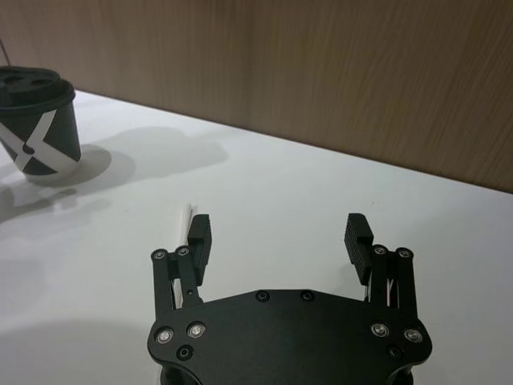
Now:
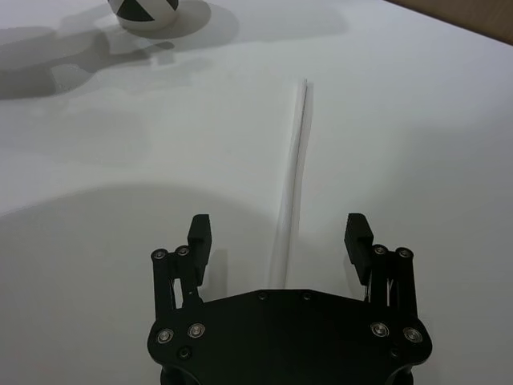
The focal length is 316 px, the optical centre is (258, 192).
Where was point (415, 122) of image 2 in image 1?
[281, 225]
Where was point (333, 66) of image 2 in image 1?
[214, 189]
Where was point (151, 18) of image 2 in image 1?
[55, 171]
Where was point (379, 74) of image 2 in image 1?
[252, 191]
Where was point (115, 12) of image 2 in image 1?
[21, 169]
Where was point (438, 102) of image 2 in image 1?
[298, 206]
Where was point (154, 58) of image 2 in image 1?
[57, 204]
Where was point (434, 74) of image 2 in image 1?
[294, 185]
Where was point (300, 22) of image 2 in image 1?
[187, 158]
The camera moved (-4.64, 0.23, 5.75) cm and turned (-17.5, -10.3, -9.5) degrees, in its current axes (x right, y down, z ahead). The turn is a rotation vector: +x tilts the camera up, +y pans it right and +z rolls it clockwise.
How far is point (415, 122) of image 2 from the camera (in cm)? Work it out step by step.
In image 1: (281, 225)
Lens distortion: small
Corrected for the turn = (281, 225) rotated by (17.5, 10.3, 9.5) degrees = (343, 136)
Disparity in x = 343 - 415 = -72 px
Pixels from centre = 343 - 258 = 85 px
Depth = (focal length · move right - pixels from centre · move ahead) / disparity = (316 · (-4.64) - 85 · 5.75) / (-72) = (-1466.24 - 488.75) / (-72) = -1954.99 / (-72) = 27.2 cm
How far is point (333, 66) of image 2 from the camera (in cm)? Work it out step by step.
In image 1: (214, 189)
Lens distortion: small
Corrected for the turn = (214, 189) rotated by (17.5, 10.3, 9.5) degrees = (280, 87)
Disparity in x = 280 - 333 = -53 px
Pixels from centre = 280 - 258 = 22 px
Depth = (focal length · move right - pixels from centre · move ahead) / disparity = (316 · (-4.64) - 22 · 5.75) / (-53) = (-1466.24 - 126.5) / (-53) = -1592.74 / (-53) = 30.1 cm
